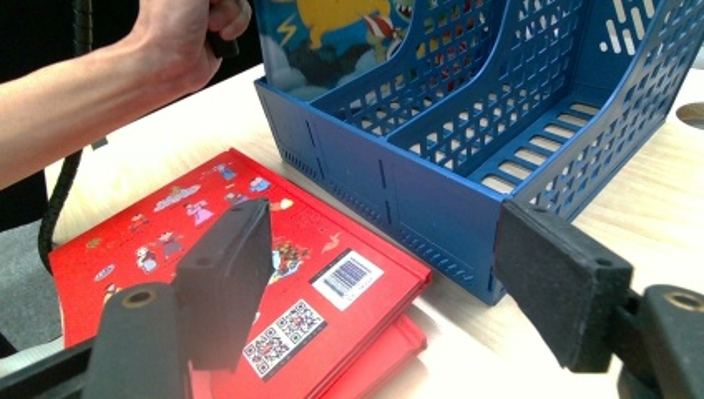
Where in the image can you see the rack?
(432, 140)

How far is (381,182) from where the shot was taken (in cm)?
23.6

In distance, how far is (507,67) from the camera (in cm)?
27.3

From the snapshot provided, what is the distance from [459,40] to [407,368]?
29.1 cm

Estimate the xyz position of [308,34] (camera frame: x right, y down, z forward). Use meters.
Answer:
(-0.037, -0.145, 0.314)

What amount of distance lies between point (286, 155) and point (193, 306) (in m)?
0.299

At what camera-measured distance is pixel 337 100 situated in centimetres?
29.1

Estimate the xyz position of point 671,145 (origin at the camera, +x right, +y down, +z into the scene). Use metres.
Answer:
(0.262, -0.045, 0.291)

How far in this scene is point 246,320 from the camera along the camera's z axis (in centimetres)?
8.2

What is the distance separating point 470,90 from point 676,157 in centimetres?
17.9

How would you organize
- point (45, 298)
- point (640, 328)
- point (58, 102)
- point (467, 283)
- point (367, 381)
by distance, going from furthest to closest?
point (45, 298) → point (58, 102) → point (467, 283) → point (367, 381) → point (640, 328)

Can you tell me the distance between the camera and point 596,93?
344 mm

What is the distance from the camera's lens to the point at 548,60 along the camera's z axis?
0.306 m

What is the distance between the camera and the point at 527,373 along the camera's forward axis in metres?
0.190

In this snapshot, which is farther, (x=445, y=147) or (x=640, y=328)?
(x=445, y=147)

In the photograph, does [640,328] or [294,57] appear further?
[294,57]

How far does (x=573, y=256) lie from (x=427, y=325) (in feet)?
0.534

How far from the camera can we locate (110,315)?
0.197 feet

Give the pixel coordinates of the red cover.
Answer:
[206,225]
